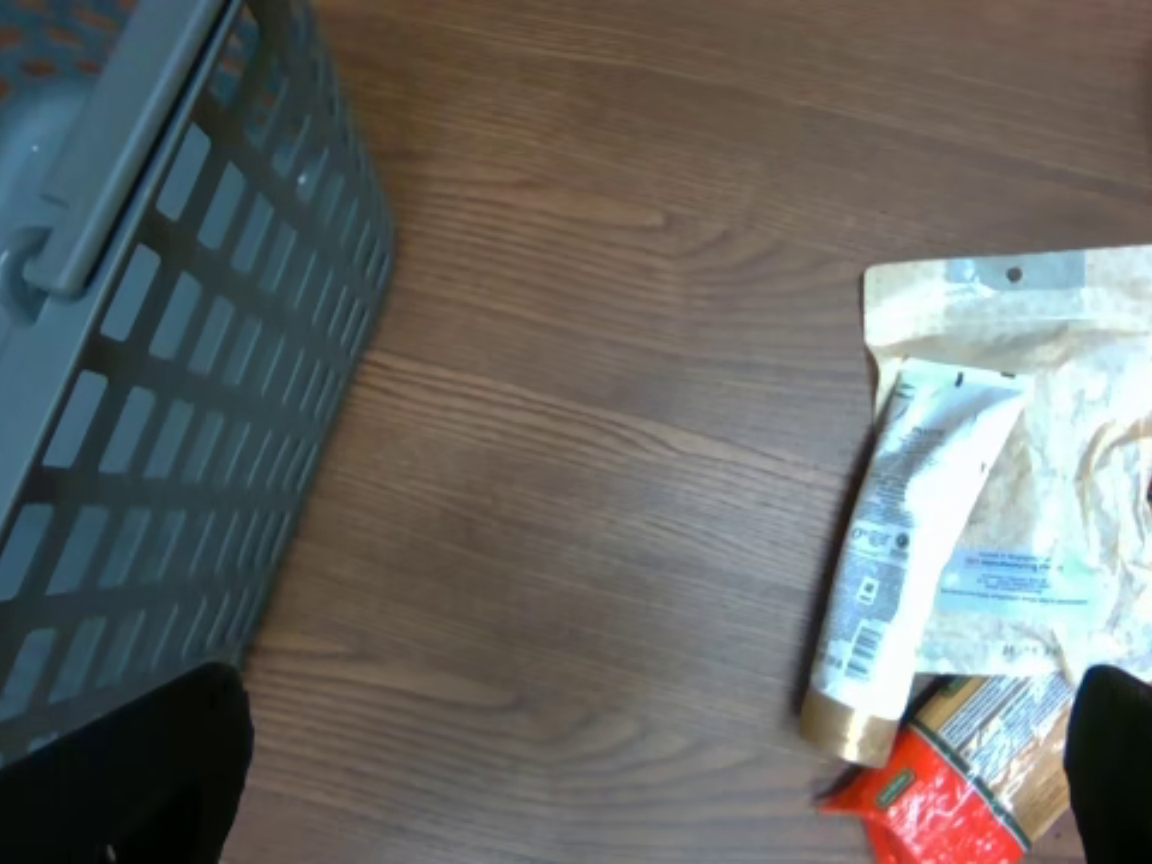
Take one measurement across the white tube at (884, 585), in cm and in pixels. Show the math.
Actual span ≈ 21.1 cm
Endpoints: (822, 747), (969, 368)
Apparent span = √((969 − 822)² + (747 − 368)²) = 407 px
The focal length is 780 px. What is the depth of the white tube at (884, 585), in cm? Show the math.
Depth = focal length × actual span / apparent span = 780 × 21.1 / 407 = 40.4 cm
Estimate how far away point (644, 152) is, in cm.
46.8
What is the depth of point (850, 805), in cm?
40.2
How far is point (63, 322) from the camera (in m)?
0.180
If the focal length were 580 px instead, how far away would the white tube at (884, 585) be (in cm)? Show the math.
Depth = focal length × actual span / apparent span = 580 × 21.1 / 407 = 30.1 cm
